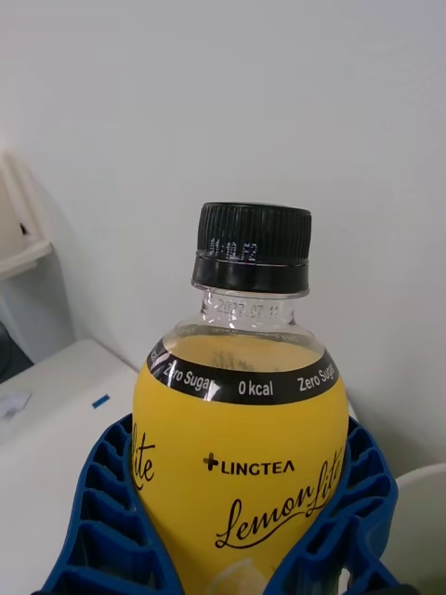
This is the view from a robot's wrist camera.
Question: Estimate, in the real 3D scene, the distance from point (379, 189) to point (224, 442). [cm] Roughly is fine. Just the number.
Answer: 25

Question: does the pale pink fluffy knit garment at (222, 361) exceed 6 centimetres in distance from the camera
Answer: not in the image

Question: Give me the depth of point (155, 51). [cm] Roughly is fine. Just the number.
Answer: 37

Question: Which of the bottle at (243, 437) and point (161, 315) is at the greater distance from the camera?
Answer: point (161, 315)

